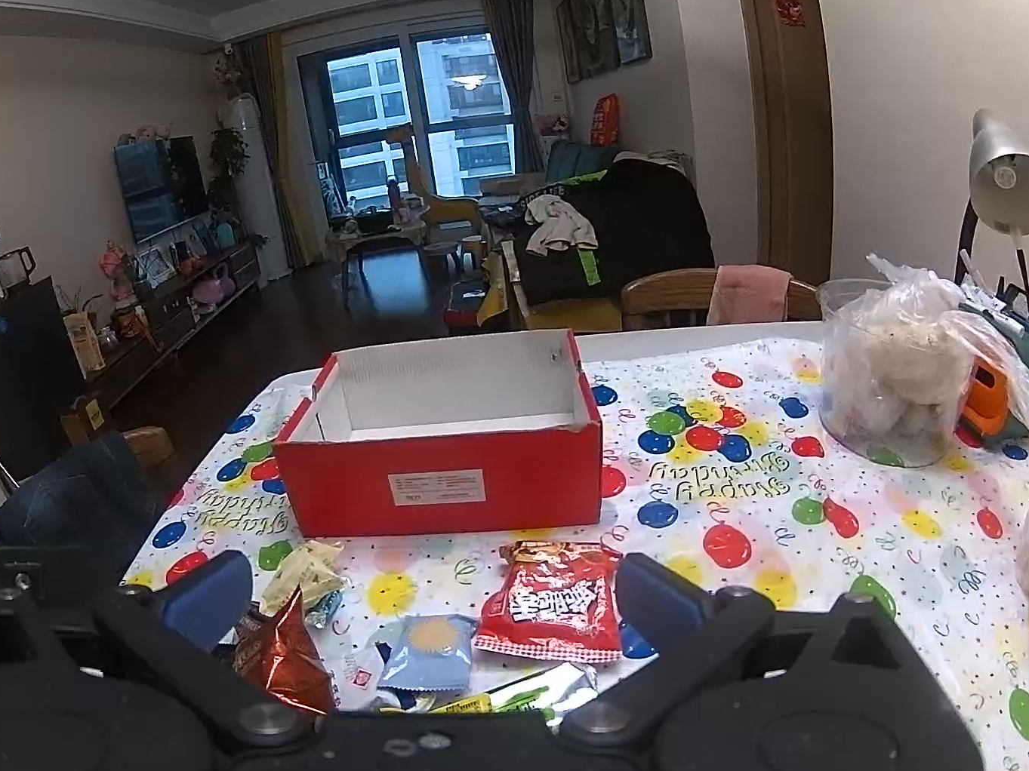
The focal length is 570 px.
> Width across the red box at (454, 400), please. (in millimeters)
274 mm
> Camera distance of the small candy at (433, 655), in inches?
14.3 in
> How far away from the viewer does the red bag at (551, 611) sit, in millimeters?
379 mm
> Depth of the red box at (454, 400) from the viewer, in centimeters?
66.6 cm
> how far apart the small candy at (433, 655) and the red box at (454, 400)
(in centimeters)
35.8 cm
